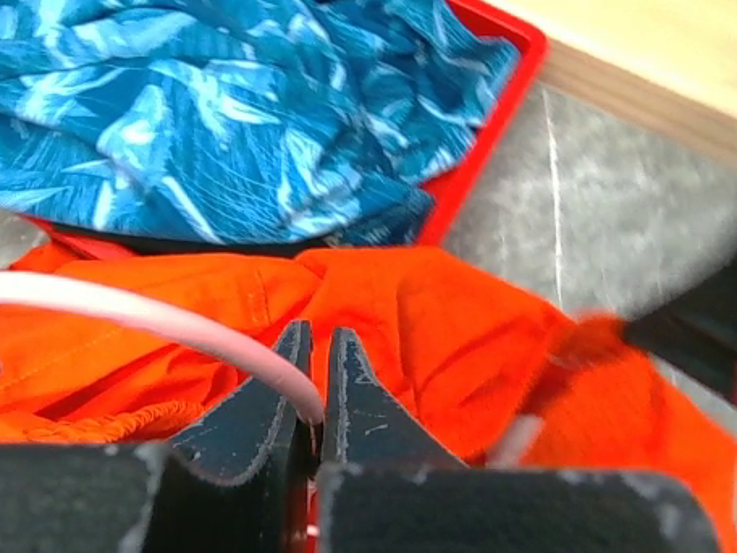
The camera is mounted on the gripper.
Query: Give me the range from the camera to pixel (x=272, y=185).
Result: 0.331 meters
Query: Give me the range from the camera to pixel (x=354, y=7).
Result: 0.449 meters
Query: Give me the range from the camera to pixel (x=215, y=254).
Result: 0.337 meters
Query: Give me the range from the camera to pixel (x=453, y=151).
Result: 0.466 meters
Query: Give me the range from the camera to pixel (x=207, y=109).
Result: 0.335 meters
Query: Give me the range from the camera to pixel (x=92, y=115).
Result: 0.322 meters
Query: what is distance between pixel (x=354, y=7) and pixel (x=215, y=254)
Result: 0.225 meters
